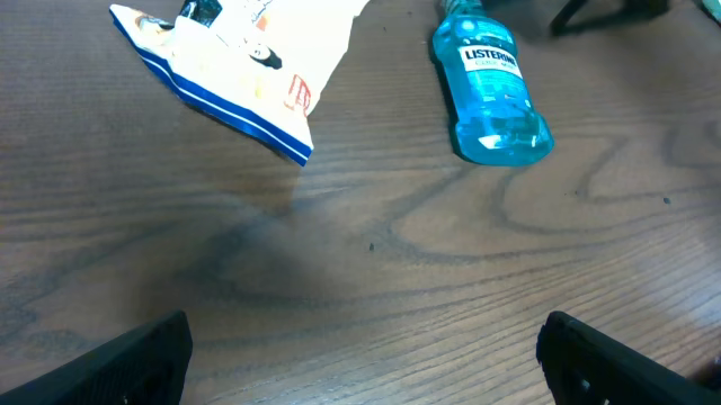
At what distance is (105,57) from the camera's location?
23.3cm

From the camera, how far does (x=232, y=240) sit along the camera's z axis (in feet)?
0.702

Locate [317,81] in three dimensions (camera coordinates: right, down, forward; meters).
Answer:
(-0.029, -0.076, 0.228)

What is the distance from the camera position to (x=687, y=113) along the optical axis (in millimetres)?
415

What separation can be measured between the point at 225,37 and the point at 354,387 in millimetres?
208

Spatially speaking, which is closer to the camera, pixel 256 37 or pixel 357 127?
pixel 256 37

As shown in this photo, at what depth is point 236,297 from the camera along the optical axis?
203mm

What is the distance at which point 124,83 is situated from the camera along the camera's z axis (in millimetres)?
230

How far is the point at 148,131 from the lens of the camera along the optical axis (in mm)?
223

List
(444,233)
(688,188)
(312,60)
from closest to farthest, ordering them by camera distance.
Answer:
(312,60) → (444,233) → (688,188)

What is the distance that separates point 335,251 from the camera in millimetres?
230

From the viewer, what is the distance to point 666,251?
319 millimetres

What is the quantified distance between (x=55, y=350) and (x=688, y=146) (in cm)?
55.8

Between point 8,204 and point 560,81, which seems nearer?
point 8,204

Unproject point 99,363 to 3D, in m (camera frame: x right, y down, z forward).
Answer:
(-0.049, 0.030, 0.068)

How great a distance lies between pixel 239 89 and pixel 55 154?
0.357 ft

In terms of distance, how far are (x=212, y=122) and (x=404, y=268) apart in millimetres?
158
